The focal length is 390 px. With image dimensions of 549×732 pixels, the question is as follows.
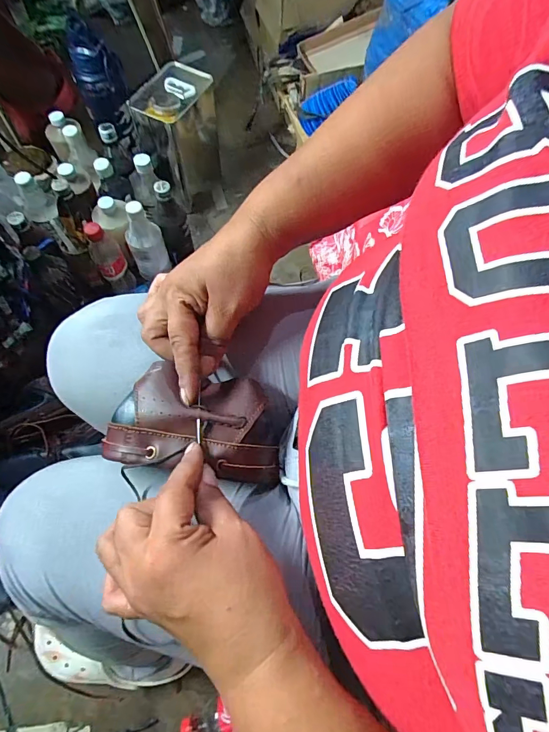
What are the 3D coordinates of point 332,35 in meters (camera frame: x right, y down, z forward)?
(0.130, -0.742, 0.882)

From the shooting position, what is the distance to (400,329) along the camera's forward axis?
0.587 ft

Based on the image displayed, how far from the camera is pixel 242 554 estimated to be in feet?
0.697

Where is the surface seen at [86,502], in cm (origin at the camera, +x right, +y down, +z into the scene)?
(-13.7, 10.0, 28.7)

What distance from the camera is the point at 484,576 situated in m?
0.115

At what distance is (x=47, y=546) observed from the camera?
10.83 inches

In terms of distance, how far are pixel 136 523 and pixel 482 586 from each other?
0.181 metres

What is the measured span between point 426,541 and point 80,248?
2.522ft

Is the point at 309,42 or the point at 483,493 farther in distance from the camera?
the point at 309,42

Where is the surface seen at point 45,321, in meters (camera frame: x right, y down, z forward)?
(-0.435, -0.084, 0.746)

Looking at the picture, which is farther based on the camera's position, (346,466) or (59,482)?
(59,482)

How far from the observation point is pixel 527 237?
12.7cm

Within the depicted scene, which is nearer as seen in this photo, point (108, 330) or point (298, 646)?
point (298, 646)

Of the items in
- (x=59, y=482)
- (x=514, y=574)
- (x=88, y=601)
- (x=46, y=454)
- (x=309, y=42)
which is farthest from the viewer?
(x=309, y=42)

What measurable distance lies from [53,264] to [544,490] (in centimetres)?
79.0

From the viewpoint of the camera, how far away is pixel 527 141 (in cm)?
13.6

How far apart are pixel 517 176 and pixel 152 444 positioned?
252 millimetres

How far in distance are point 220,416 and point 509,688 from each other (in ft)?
0.685

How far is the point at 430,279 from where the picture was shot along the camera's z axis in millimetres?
152

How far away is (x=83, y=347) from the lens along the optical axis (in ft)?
1.077

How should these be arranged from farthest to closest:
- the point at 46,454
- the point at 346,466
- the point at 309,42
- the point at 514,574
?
1. the point at 309,42
2. the point at 46,454
3. the point at 346,466
4. the point at 514,574

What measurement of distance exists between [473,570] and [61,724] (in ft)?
2.459

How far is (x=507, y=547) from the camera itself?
0.370 ft
